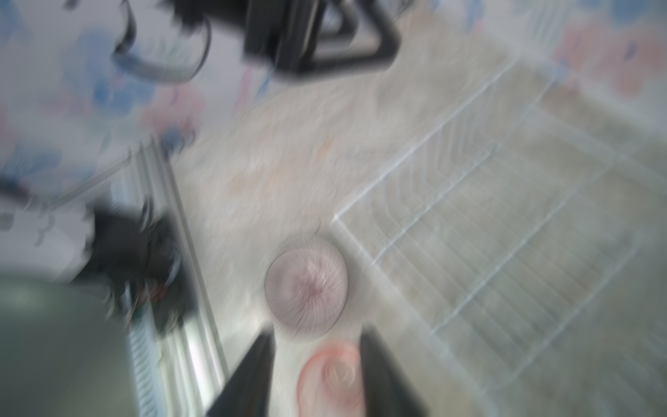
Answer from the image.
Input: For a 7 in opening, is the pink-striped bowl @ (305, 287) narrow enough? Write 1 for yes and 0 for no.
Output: 1
